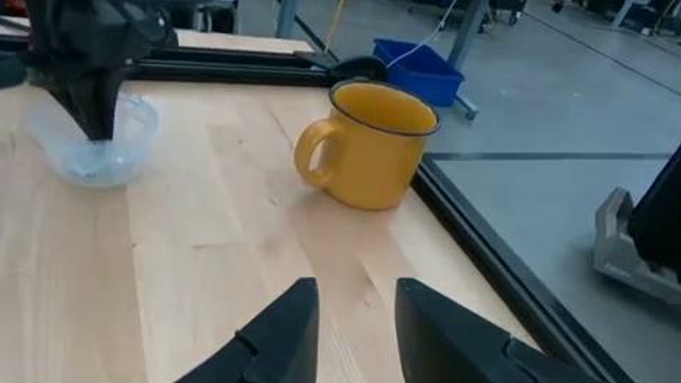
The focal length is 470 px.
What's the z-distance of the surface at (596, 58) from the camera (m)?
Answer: The surface at (596, 58) has a depth from the camera of 4.923m.
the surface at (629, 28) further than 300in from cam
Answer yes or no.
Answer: no
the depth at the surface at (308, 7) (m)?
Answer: The surface at (308, 7) sits 3.850m from the camera.
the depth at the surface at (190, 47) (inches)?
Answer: Relative to the camera, the surface at (190, 47) sits at a depth of 25.7in.
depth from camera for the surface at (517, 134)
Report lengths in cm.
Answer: The camera is separated from the surface at (517, 134) by 297.9cm.
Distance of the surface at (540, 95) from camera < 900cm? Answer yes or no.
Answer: yes
